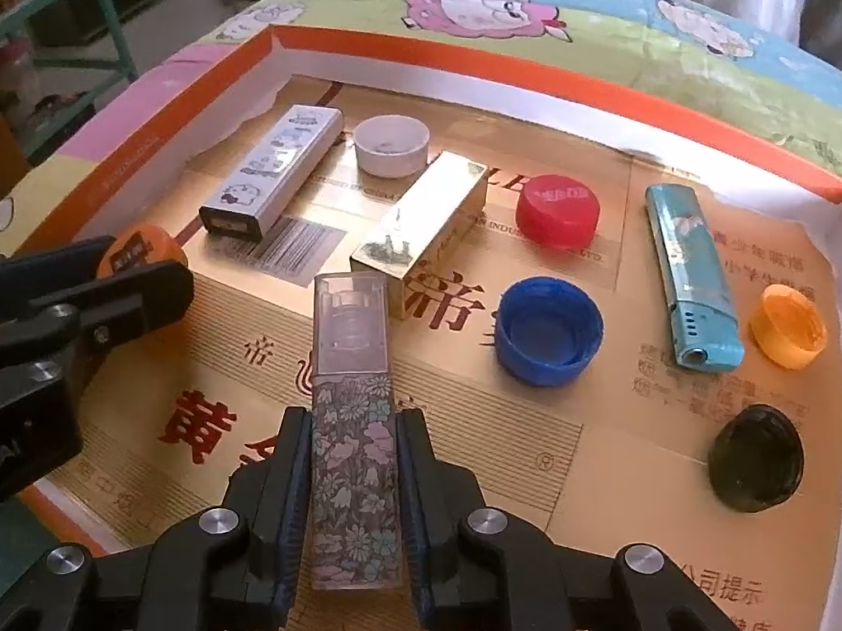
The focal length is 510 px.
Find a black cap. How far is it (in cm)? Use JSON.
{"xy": [758, 457], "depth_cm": 10.2}
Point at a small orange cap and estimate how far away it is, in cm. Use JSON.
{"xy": [787, 324], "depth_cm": 12.5}
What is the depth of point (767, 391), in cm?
12.3
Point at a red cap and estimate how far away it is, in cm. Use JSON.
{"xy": [558, 211], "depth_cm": 16.2}
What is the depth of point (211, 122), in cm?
22.1
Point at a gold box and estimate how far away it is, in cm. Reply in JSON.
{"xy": [422, 225], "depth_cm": 15.1}
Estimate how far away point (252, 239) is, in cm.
17.6
